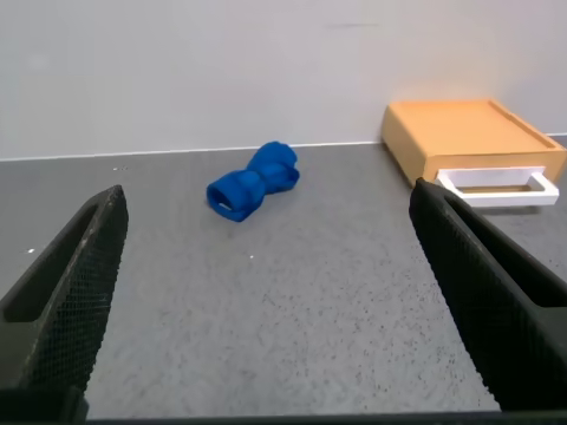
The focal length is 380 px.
In terms of depth, which comes first from the camera: the spot at (304,108) or the spot at (256,334)?
Answer:
spot at (256,334)
What is the distance between the camera and the spot at (135,334), in millimetres? Roughly is fine. Number only.
Answer:
403
Estimate the distance from the camera to the spot at (359,188). Report lengths in millimetres. Roughly is fine. Number only.
Answer:
647
Estimate the distance from the camera to the spot at (496,265). Report lengths in millimetres. Roughly is fine. Number only.
Answer:
89
